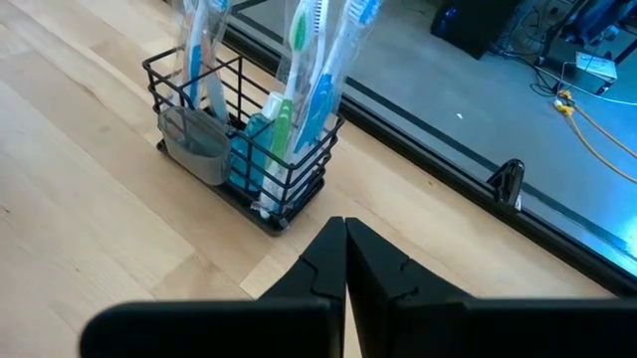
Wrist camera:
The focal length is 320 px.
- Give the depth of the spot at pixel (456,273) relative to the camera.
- The camera is 12.2 in from the spot at pixel (456,273).
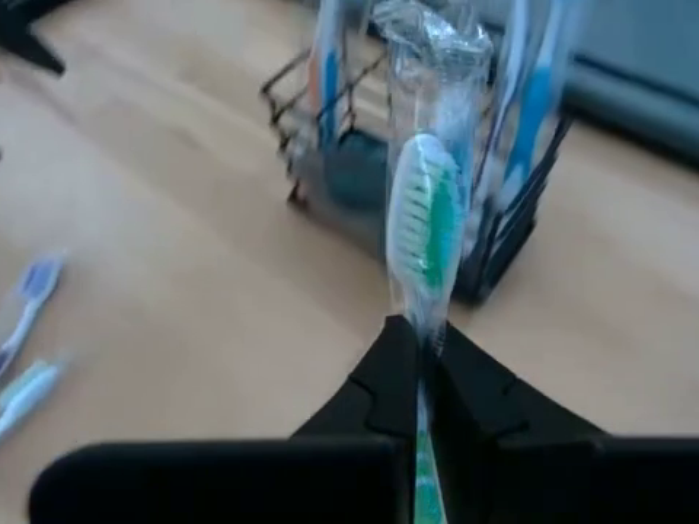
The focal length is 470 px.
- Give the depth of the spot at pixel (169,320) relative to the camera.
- The camera is 12.1 in from the spot at pixel (169,320).
